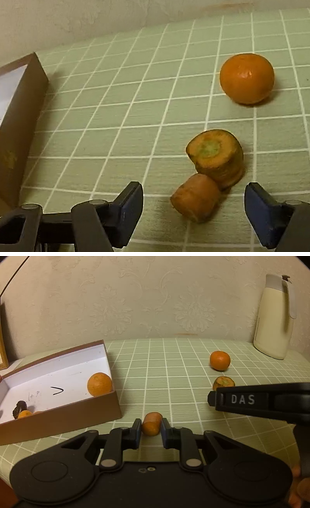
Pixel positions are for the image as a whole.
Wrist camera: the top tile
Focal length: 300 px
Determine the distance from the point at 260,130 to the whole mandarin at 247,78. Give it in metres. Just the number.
0.040
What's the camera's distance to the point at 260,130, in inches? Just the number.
8.3
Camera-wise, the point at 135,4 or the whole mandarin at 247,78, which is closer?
whole mandarin at 247,78
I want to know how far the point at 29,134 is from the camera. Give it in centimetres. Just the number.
29.3
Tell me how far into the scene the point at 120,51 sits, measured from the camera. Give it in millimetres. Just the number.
383
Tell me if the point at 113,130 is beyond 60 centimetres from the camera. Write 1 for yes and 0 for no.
0
